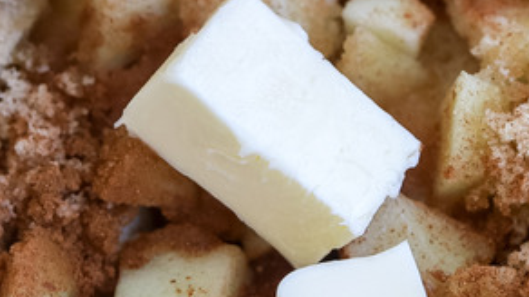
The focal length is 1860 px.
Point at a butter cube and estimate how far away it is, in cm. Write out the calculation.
Location: (274, 129)
Endpoints: (173, 53), (375, 209)
Span in the image = √((375 - 173)² + (209 - 53)²) = 255 px
Physical span ≈ 3.2 cm
Depth = focal length · physical span / span in the image = 1860 · 3.2 / 255 = 23.3 cm
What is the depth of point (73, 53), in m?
0.250
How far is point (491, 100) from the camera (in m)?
0.240
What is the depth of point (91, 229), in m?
0.240
